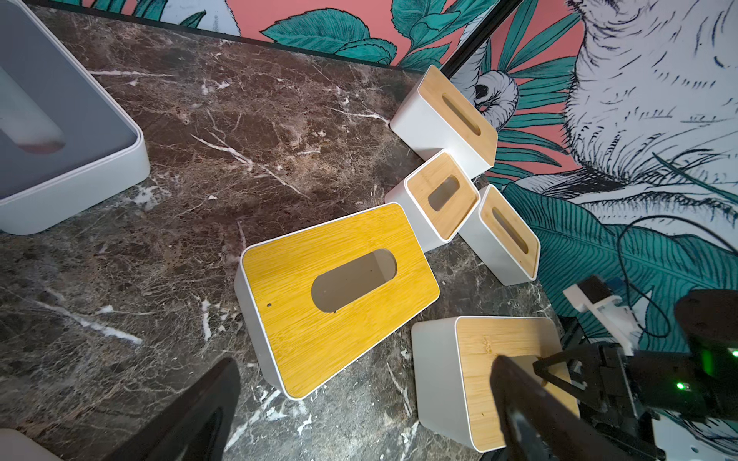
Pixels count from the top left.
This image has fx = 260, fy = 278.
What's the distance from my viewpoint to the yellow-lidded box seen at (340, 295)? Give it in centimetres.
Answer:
25.2 centimetres
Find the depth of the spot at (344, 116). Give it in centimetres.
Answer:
48.9 centimetres
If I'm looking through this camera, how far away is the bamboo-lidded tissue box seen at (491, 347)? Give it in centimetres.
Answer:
33.3 centimetres
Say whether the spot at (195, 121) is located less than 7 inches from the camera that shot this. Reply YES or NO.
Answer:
NO
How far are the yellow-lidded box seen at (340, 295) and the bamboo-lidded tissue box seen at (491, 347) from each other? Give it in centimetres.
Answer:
22.1 centimetres
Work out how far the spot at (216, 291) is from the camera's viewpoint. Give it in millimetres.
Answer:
286 millimetres
